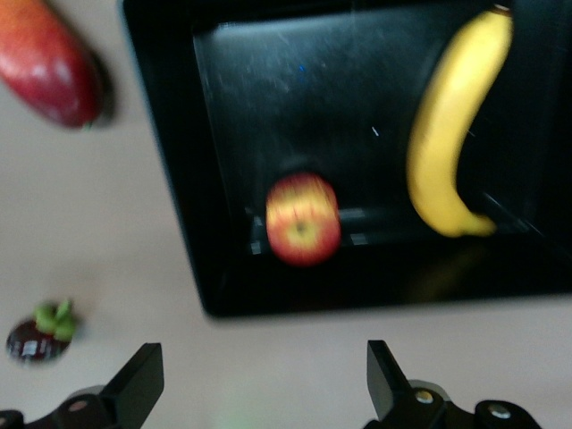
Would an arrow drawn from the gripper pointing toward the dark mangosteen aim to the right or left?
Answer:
left
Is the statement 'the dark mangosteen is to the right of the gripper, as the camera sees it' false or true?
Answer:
false
